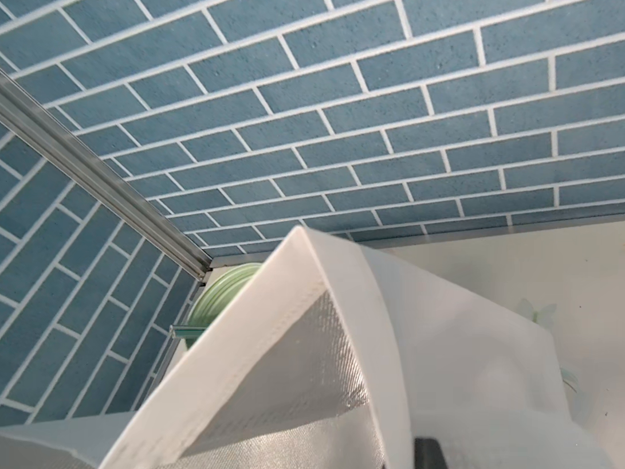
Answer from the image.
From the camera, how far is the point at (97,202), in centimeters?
68.1 cm

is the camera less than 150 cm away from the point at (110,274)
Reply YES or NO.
YES

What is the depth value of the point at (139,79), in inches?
20.5 in

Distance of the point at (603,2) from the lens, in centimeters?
27.8 cm

